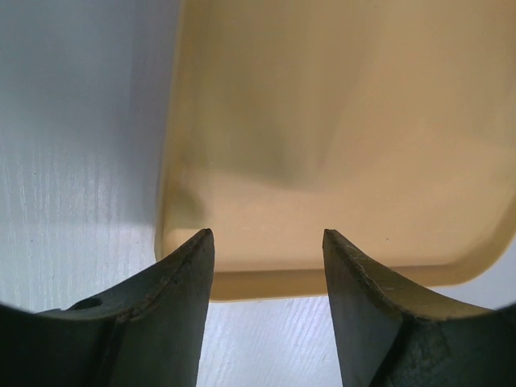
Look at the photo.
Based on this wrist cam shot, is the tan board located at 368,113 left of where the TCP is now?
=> nope
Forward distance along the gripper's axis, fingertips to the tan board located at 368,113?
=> Approximately 5 cm.
